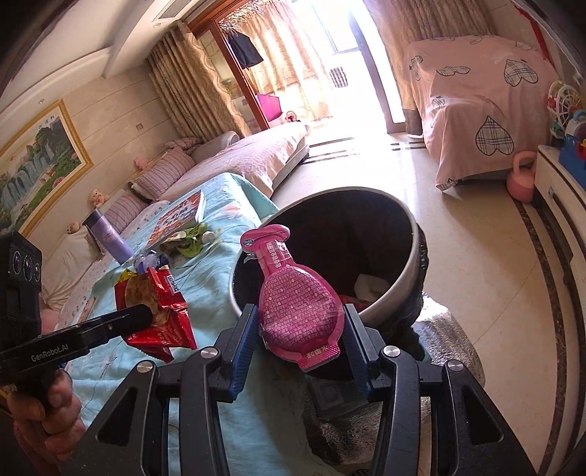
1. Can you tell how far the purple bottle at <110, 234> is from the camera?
48.8 centimeters
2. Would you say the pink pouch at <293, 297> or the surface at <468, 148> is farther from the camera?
the surface at <468, 148>
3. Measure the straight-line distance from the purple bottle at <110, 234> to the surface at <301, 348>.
67.9 centimeters
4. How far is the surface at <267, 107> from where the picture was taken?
285.0 centimeters
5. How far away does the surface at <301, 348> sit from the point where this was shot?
9.9 centimeters
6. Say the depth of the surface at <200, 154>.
230.3 centimeters
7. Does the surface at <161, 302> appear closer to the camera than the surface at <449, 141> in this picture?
yes
